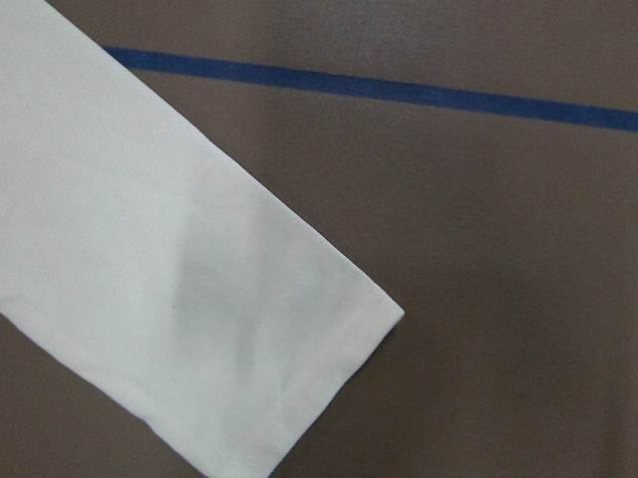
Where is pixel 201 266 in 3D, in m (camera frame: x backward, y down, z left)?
(-0.221, 0.014, 0.057)

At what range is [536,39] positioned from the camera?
232 millimetres

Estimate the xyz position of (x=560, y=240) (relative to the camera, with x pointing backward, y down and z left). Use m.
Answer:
(-0.225, 0.001, -0.117)

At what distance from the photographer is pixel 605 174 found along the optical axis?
22.7 centimetres

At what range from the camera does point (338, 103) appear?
0.231 m

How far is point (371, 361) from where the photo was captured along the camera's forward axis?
0.222 meters

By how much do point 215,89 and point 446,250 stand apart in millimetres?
140

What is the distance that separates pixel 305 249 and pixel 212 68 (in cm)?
10.3

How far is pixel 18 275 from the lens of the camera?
22.2 centimetres

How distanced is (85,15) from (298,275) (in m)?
0.172

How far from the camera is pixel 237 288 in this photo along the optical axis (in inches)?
8.67

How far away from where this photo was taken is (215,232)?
22.2cm

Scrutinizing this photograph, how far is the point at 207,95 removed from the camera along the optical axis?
0.232m

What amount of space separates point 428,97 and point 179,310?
0.160 m

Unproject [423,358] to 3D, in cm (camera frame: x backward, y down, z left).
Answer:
(-22.2, 5.8, -5.0)

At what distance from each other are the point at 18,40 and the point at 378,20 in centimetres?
18.3

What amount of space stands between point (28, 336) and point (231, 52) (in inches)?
6.71

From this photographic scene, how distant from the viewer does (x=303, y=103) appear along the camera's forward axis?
231 millimetres
